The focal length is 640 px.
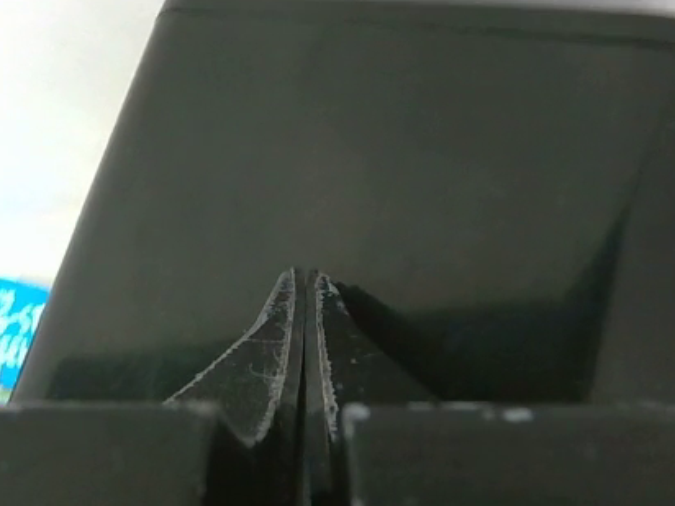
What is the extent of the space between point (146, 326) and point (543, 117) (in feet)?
0.381

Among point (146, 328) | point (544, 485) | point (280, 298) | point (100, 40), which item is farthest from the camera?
point (100, 40)

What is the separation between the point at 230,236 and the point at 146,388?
46mm

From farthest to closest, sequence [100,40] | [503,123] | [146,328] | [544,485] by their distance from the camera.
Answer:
[100,40]
[146,328]
[503,123]
[544,485]

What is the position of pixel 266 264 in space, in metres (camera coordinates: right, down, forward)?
(-0.018, 0.003, 0.166)

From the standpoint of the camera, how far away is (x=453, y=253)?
0.480 feet

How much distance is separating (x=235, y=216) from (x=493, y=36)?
0.081m

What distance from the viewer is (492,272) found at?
14.2cm

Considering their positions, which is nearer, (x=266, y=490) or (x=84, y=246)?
(x=266, y=490)

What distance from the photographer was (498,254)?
142 mm

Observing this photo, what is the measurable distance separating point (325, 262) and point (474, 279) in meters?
0.037

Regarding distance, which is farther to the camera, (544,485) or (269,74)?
(269,74)

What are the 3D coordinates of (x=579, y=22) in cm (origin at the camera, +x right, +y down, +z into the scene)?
(5.6, -5.3, 14.5)

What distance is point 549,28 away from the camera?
0.148 metres

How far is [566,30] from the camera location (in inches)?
5.75

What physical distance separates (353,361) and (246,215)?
0.085m

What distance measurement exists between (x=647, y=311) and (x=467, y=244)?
0.126 ft

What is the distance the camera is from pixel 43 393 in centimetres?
18.6

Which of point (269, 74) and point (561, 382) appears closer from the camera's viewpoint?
point (561, 382)

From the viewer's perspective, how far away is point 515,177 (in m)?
0.144

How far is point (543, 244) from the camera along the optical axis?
0.455 ft

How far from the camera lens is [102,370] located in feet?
0.587

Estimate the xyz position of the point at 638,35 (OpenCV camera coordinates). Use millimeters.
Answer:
(66, -48, 139)
